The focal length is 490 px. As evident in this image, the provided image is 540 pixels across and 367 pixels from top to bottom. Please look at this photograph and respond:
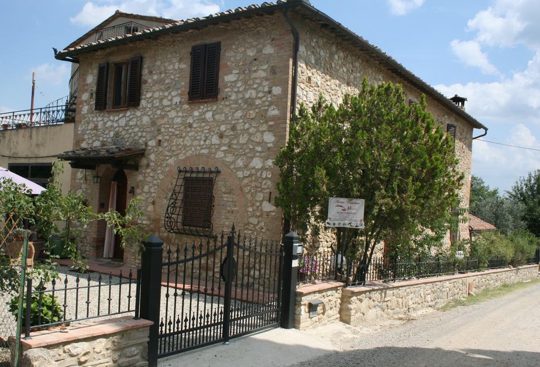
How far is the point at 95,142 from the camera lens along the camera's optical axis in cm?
1248

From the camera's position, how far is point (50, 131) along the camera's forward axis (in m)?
14.1

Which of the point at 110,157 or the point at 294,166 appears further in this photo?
the point at 110,157

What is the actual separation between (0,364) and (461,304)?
10832 millimetres

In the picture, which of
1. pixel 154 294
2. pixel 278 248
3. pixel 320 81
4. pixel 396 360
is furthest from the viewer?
pixel 320 81

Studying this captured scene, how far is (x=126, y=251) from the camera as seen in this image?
11.7 meters

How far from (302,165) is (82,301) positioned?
14.6ft

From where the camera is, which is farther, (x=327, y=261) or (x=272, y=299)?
(x=327, y=261)

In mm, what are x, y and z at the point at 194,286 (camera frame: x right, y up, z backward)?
(-1479, -2012, -9450)

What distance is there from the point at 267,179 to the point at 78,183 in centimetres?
616

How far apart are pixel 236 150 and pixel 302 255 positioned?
2650 millimetres

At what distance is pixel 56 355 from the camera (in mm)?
4354

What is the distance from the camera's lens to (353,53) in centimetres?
1143

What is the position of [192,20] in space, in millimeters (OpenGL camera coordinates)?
(-1671, 3496, -10429)

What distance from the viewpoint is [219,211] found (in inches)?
398

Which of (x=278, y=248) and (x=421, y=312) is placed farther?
(x=421, y=312)

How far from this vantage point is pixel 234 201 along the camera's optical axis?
992 cm

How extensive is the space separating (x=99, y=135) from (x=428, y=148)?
815 centimetres

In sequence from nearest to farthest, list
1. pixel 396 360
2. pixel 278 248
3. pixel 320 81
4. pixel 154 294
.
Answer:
pixel 154 294 → pixel 396 360 → pixel 278 248 → pixel 320 81

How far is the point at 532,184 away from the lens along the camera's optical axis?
31.6 m

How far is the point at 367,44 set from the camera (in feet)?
35.9

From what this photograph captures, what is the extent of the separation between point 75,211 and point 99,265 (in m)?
7.18

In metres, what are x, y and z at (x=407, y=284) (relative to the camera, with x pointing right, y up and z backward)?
(2.97, -2.18, -10.52)
